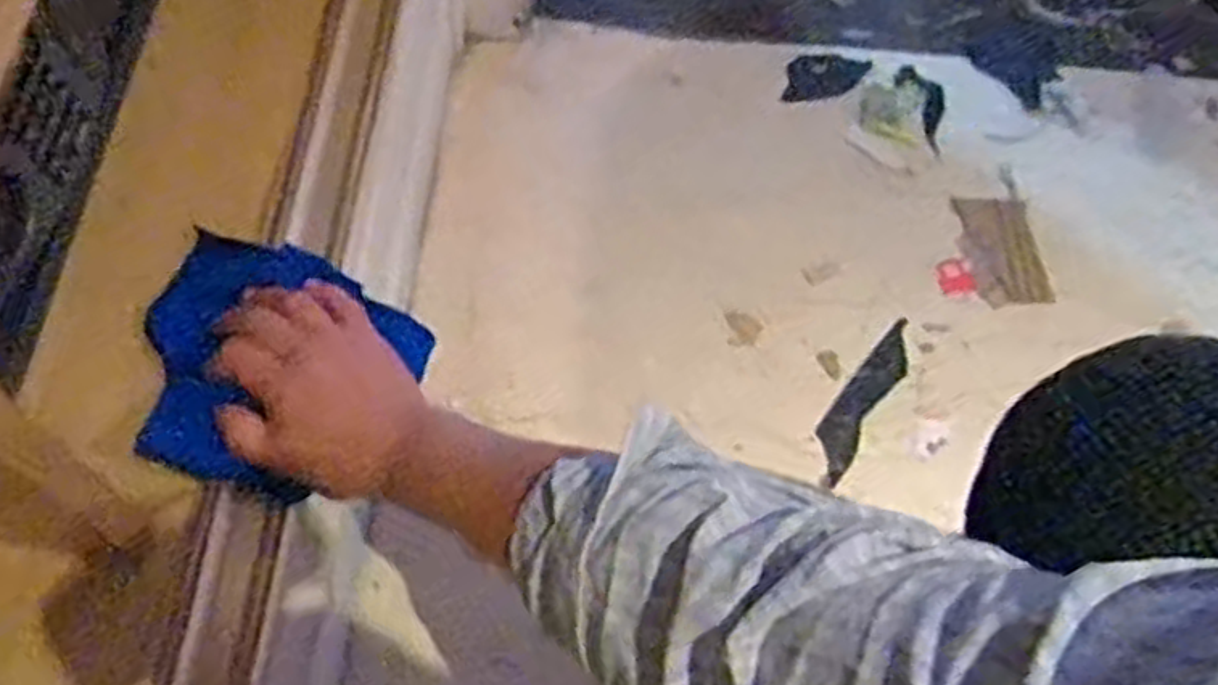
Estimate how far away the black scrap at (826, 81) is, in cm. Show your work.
Edges: (785, 68), (872, 68)
Physical size: about 7.3 cm
Size in the image = 872 - 785 = 87 px
Focal length: about 1040 px
Distance from the camera = focal length * physical size / size in the image = 1040 * 7.3 / 87 = 87.3 cm
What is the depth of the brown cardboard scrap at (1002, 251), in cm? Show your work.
Edges: (983, 198), (1018, 304)
Physical size: about 8.7 cm
Size in the image = sqrt((1018 - 983)^2 + (304 - 198)^2) = 112 px
Distance from the camera = focal length * physical size / size in the image = 1040 * 8.7 / 112 = 80.8 cm
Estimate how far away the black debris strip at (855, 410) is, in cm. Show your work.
Edges: (908, 321), (824, 457)
Physical size: about 11.5 cm
Size in the image = sqrt((908 - 824)^2 + (457 - 321)^2) = 160 px
Distance from the camera = focal length * physical size / size in the image = 1040 * 11.5 / 160 = 74.8 cm
